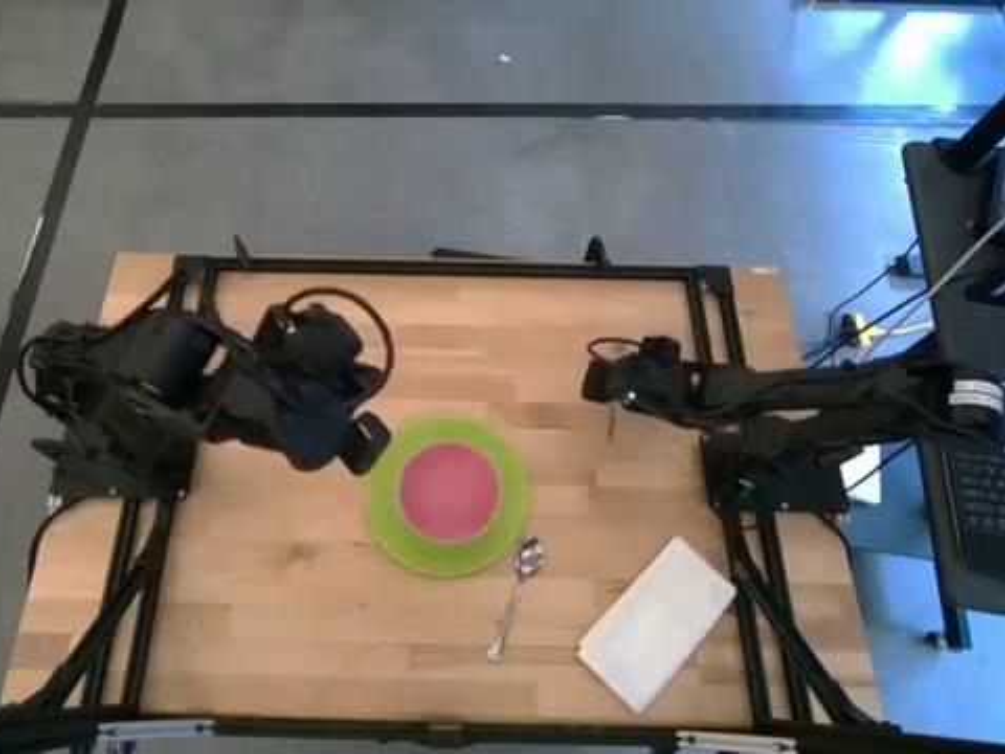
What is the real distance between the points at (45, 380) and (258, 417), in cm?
28.5
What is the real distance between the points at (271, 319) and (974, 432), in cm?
72.1
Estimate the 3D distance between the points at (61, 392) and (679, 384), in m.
0.719
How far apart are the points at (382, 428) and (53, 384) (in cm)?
32.0
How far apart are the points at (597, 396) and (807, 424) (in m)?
0.274
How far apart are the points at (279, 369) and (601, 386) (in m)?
0.559
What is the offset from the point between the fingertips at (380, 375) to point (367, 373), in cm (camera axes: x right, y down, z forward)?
-1.1, -0.2, -1.7
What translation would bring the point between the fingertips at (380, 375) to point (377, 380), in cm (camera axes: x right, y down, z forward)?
0.0, 0.4, -2.1
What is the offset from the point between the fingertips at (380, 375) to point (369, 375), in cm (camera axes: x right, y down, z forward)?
-0.8, 0.0, -2.7
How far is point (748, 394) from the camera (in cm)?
81.1
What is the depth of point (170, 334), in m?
0.486
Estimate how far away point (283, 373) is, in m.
0.575
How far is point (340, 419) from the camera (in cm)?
60.6
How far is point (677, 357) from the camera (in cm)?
98.2
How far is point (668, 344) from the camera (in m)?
0.981
